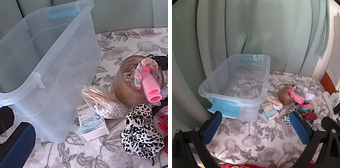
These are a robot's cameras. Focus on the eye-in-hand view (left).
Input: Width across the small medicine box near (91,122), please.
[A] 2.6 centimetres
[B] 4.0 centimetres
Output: [B]
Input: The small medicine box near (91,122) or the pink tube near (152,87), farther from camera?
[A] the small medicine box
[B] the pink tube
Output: [A]
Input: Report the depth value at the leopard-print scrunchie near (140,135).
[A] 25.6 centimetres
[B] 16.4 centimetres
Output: [A]
